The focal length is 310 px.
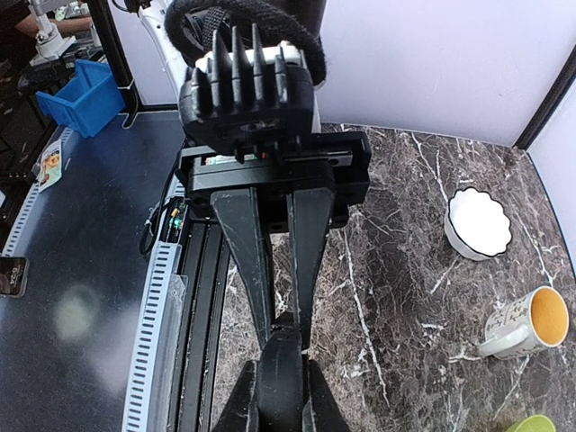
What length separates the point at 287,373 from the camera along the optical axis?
0.244ft

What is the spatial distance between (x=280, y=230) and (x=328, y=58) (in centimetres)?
48.8

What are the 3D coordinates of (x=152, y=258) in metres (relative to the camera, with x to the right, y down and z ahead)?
(-0.204, 0.068, 0.464)

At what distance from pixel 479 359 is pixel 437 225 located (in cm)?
24.4

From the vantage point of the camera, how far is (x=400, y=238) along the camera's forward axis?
48.9 cm

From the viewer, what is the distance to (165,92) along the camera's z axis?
637 millimetres

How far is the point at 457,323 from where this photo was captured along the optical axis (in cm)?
41.0

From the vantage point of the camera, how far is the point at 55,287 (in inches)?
16.92

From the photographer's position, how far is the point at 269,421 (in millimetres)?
61

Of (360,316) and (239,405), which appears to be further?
(360,316)

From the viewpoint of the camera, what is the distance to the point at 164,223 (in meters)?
0.50

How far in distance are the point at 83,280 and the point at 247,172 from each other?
45.3 cm

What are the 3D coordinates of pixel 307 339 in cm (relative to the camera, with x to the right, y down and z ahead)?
(1.3, 5.8, 13.6)

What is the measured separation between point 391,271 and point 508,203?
334mm

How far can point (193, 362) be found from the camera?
15.19 inches

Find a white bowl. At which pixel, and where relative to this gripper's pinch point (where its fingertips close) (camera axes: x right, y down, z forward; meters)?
(480, 222), offset (0.374, -0.041, 0.399)

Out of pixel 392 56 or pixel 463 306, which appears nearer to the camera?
pixel 463 306

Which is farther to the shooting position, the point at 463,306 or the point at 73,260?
the point at 73,260
